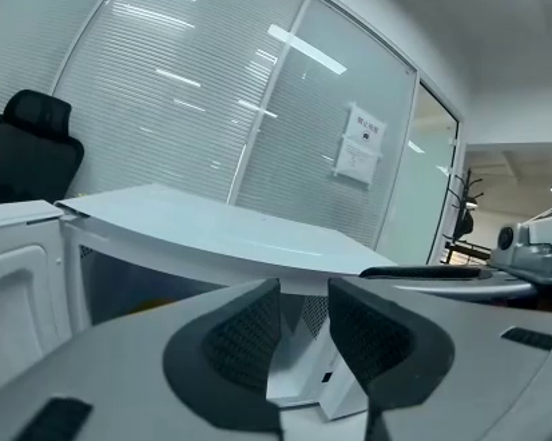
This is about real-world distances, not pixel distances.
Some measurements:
<question>Calculate the distance from the point at 314,293 to the point at 183,66. Tell me briefly.</question>
<answer>Approximately 107.4 centimetres.</answer>
<question>What's the camera-distance offset of the point at 313,211 beyond the point at 314,293? Tell me briefly.</question>
<answer>92.7 centimetres, approximately.</answer>
<question>How far away does the point at 326,166 sit from the point where this was shot? Tell me briefly.</question>
<answer>Maybe 109.8 centimetres.</answer>
<question>Where along the depth axis is the point at 402,227, counting from the camera? Tell me briefly.</question>
<answer>Close to 146.3 centimetres.</answer>
